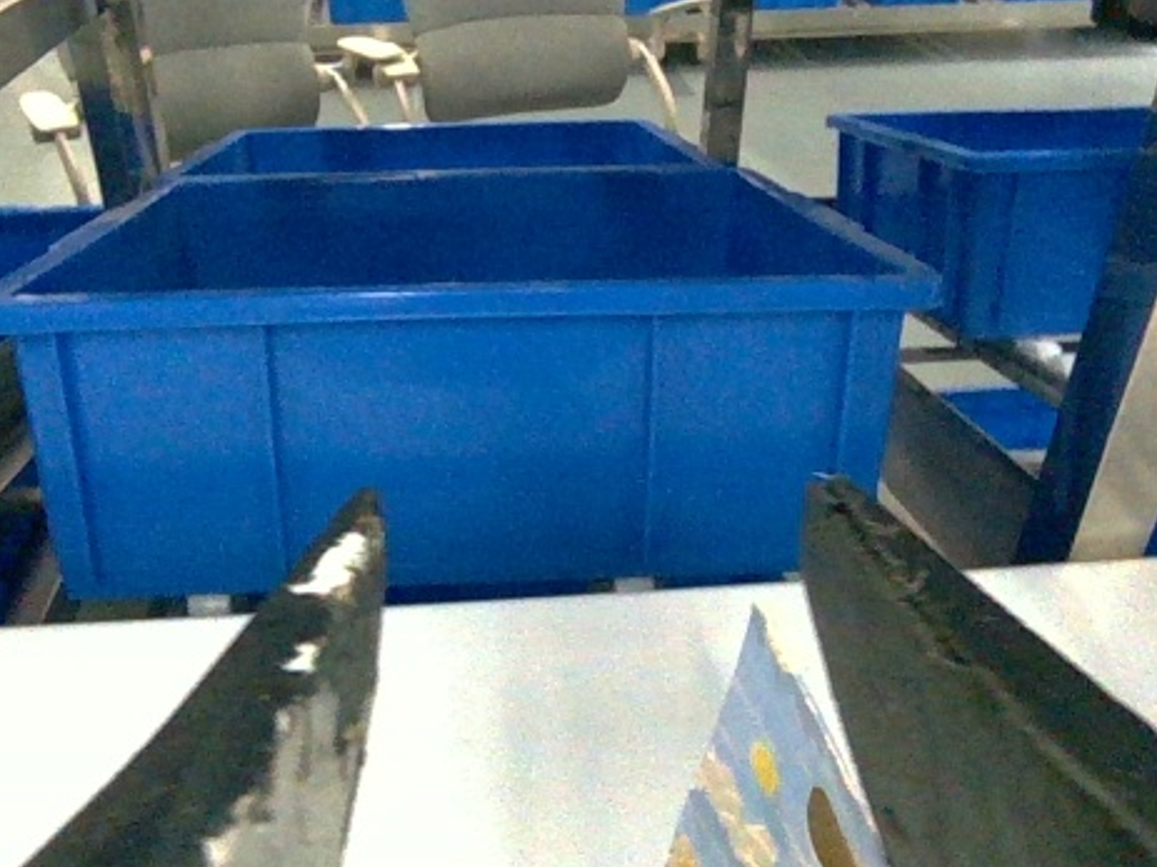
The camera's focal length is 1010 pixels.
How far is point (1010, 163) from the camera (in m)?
0.833
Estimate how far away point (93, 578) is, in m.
0.515
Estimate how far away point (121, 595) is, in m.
0.524
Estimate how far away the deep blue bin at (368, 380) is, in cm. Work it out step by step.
Physical size: about 42.8 cm
Endpoints: (26, 392), (892, 363)
Size in the image = sqrt((892 - 26)^2 + (392 - 363)^2) = 866 px
Distance from the camera = focal length * physical size / size in the image = 1010 * 42.8 / 866 = 49.9 cm
